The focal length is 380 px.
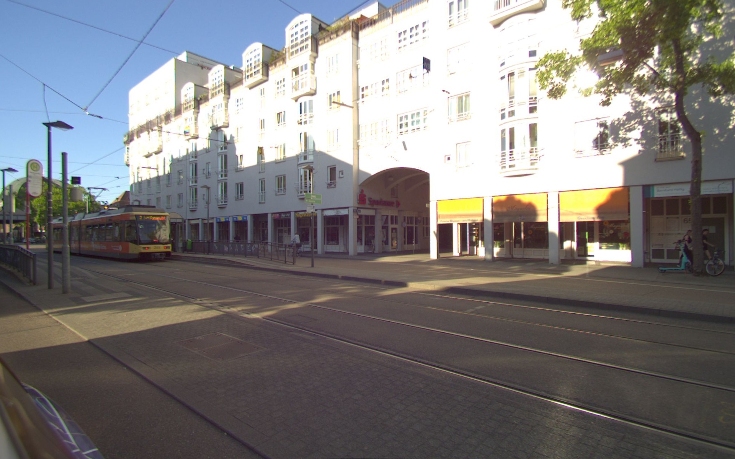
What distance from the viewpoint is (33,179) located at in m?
14.4

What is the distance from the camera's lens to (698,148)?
592 inches

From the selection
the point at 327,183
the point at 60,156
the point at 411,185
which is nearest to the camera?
the point at 60,156

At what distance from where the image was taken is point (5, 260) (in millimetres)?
16335

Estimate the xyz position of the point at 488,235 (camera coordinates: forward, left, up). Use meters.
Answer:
(20.64, -6.85, -0.41)

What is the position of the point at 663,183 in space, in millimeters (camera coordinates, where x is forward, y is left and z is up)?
(17977, -14210, 2035)

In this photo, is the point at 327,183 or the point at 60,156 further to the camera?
the point at 327,183

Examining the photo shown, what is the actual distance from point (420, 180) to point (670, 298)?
23589 mm

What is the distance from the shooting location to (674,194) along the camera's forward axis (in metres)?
15.6

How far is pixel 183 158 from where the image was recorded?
150ft

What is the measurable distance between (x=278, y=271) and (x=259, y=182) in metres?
20.9

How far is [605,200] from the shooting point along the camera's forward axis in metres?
17.1

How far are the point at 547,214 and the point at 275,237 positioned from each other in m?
26.5

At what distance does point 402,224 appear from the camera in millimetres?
31678

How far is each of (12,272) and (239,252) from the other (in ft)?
33.8

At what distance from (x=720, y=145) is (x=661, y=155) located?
70.4 inches

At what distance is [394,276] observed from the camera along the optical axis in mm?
13219

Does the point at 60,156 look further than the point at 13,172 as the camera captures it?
No

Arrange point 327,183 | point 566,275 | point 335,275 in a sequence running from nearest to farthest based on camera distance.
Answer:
point 335,275 < point 566,275 < point 327,183

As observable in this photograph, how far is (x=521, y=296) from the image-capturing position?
894 centimetres

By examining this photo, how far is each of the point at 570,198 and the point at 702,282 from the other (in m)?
6.59

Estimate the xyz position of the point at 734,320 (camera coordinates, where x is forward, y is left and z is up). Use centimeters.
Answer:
(641, -626, -150)

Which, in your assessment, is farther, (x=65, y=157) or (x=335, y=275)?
(x=335, y=275)
